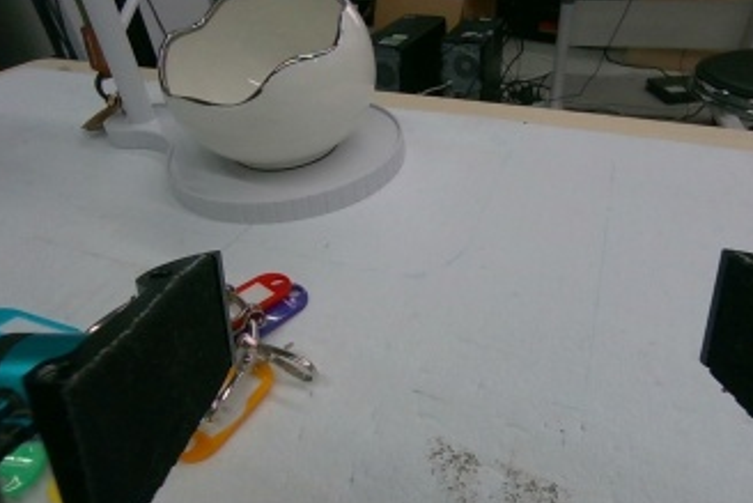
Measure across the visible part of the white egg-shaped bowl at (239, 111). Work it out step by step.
Real size ≈ 12.2 cm
Edges: (169, 105), (370, 49)
Size in the image = √((370 - 169)² + (105 - 49)²) = 209 px
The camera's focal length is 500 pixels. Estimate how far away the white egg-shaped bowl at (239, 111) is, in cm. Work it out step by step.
Distance = focal length · real size / size in the image = 500 · 12.2 / 209 = 29.2 cm
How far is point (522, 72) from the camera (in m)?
2.319
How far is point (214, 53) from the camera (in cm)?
34.4
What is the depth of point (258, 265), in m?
0.271
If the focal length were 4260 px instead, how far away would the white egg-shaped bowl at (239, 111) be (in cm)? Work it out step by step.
Distance = focal length · real size / size in the image = 4260 · 12.2 / 209 = 248.7 cm
